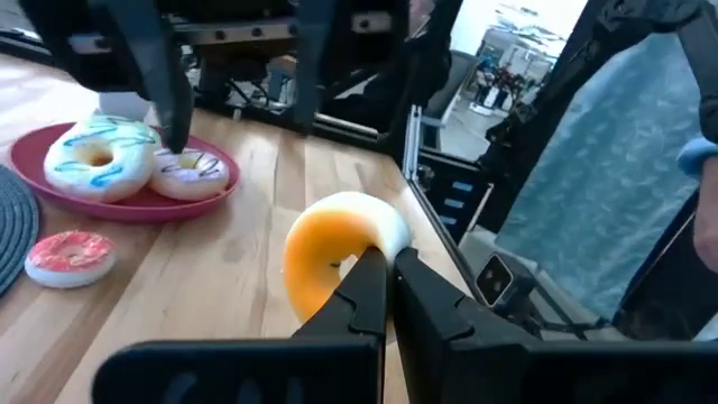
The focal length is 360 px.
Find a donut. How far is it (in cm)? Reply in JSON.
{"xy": [350, 223], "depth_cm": 10.6}
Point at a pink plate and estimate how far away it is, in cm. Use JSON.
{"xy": [143, 211], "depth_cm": 30.2}
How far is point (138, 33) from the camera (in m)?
0.166
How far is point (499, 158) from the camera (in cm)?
78.7
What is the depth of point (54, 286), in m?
0.238
